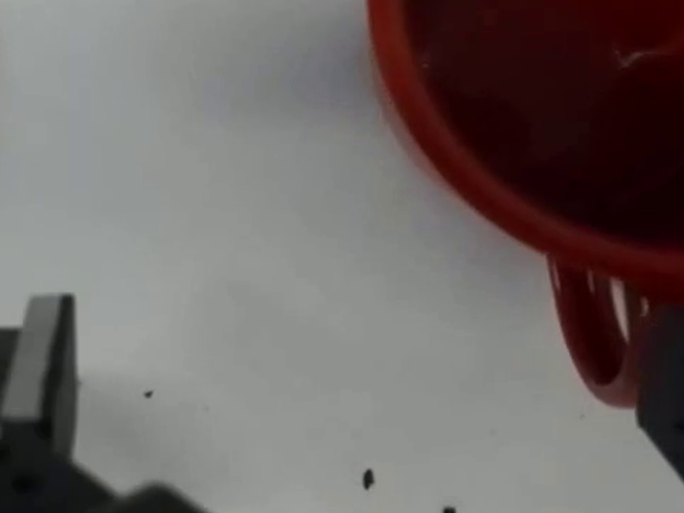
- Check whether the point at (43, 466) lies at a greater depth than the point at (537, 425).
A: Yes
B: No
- B
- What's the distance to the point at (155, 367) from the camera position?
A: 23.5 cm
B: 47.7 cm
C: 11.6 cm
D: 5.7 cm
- A
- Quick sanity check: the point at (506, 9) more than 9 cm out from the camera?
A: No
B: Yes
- B
